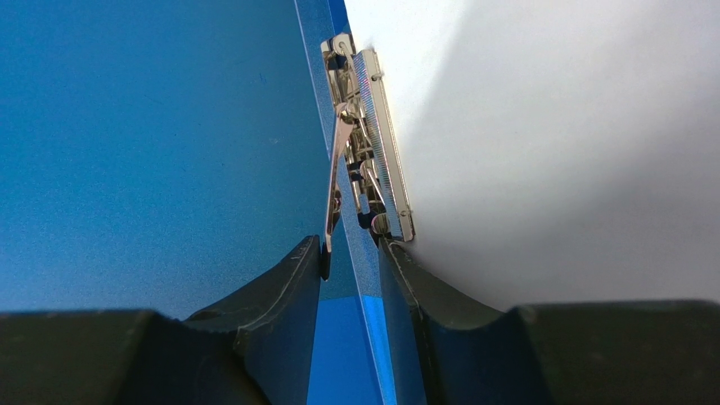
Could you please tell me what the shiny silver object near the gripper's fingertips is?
A metal clip

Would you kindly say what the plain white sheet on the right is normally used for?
Writing or printing on

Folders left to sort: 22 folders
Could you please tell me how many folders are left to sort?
There are 22 folders left to sort.

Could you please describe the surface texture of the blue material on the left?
The blue material has a fine, slightly grainy texture with no printed pattern.

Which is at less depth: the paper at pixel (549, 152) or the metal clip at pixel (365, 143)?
The paper

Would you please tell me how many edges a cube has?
12 edges

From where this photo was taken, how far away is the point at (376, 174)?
About 134 mm

